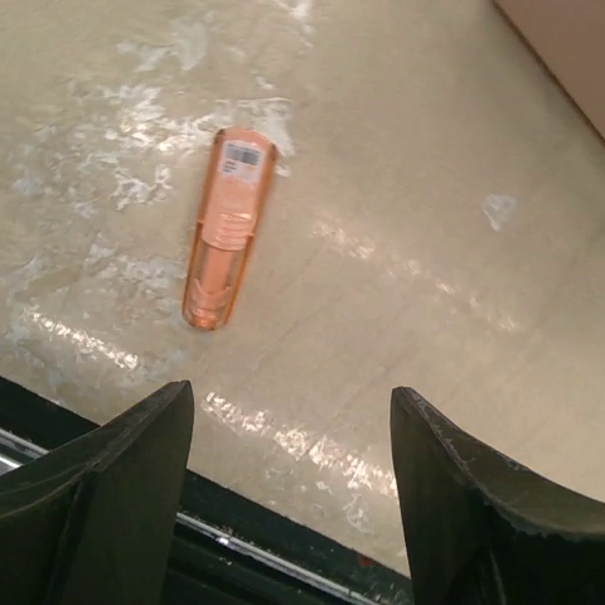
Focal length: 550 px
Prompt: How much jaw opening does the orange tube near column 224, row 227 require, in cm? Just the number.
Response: 2.5

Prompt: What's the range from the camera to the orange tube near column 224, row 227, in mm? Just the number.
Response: 225

